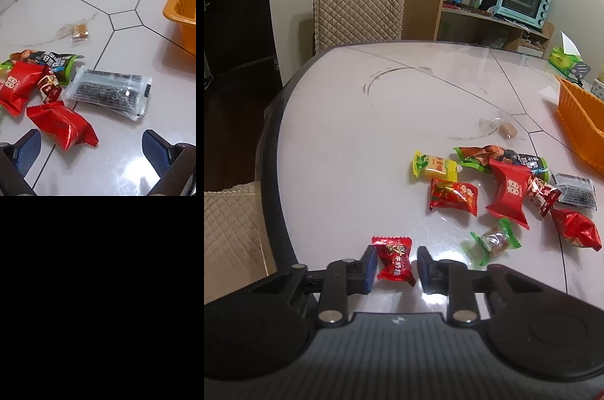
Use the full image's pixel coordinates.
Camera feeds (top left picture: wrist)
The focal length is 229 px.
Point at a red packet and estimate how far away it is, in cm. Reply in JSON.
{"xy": [64, 127], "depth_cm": 20.3}
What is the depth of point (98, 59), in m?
0.299
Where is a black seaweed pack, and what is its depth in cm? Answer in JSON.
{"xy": [110, 92], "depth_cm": 23.3}
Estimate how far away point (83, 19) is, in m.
0.365
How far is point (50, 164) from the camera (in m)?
0.216
